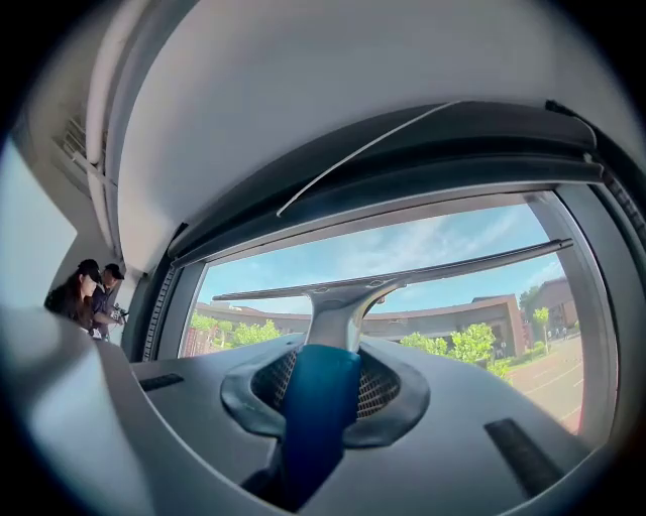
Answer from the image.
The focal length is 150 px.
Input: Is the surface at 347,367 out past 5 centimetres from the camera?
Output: Yes.
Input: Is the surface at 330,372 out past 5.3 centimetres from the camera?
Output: Yes.
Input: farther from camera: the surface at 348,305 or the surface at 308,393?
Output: surface at 348,305
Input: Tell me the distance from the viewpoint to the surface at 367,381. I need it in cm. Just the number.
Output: 7.0
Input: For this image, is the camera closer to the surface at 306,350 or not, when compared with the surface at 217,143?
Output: Yes.
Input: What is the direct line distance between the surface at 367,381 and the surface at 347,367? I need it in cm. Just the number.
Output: 1.5
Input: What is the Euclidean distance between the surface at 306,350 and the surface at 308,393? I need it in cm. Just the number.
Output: 2.4
